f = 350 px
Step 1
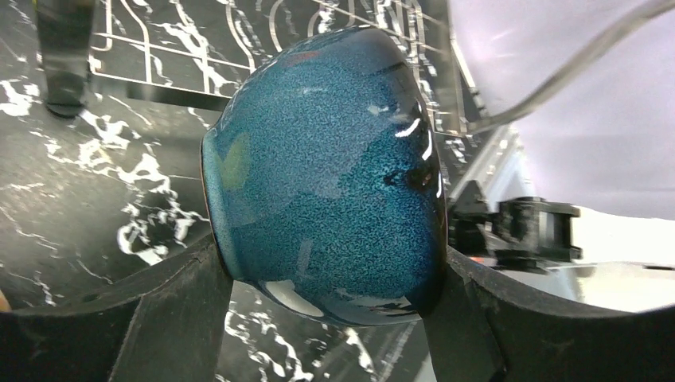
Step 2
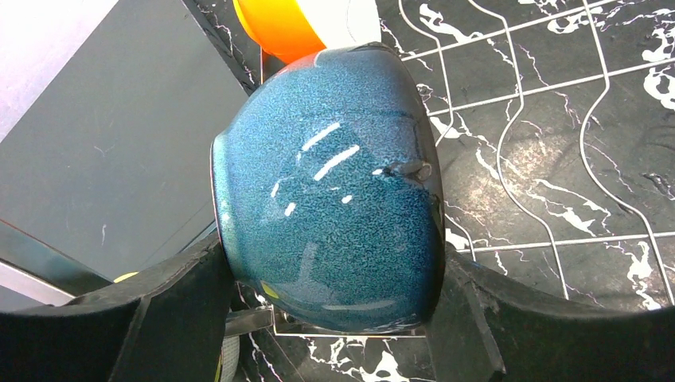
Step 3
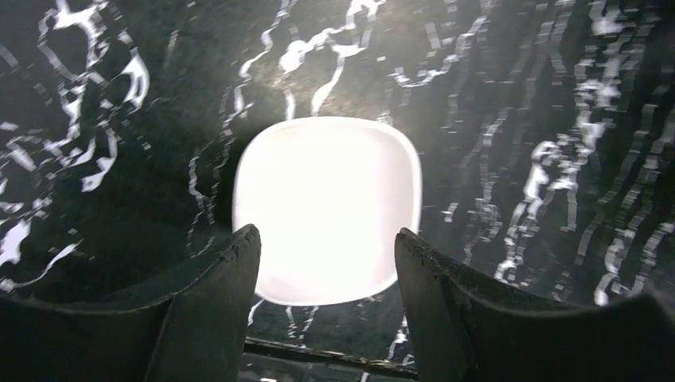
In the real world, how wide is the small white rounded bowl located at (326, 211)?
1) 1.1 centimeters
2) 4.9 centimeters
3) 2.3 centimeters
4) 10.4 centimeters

4

